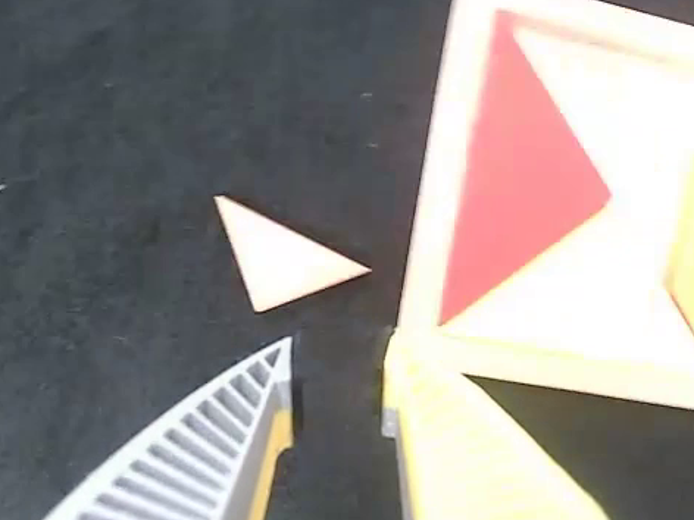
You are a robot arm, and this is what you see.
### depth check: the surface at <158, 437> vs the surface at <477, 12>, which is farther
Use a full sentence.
Of the surface at <158, 437> and the surface at <477, 12>, the camera is farther from the surface at <477, 12>.

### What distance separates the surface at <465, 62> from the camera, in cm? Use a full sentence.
The range from the camera to the surface at <465, 62> is 20.3 cm.

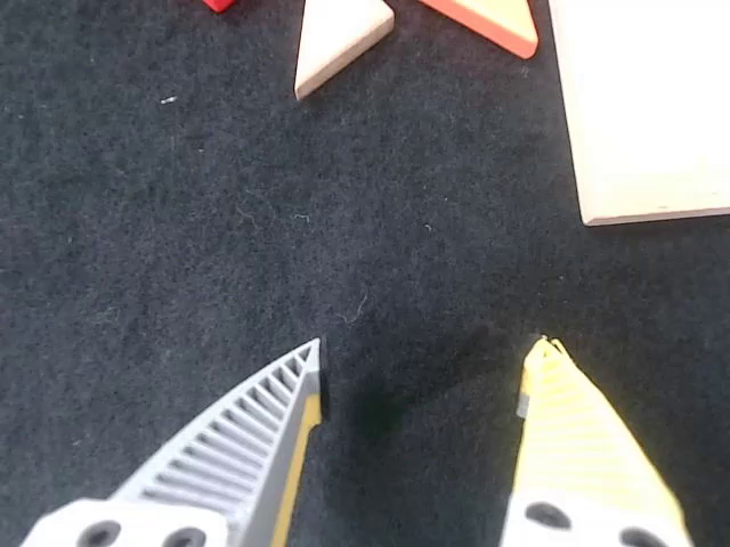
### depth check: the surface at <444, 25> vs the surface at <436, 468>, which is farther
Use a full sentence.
Of the surface at <444, 25> and the surface at <436, 468>, the camera is farther from the surface at <444, 25>.

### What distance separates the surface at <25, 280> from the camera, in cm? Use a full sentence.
The range from the camera to the surface at <25, 280> is 14.3 cm.

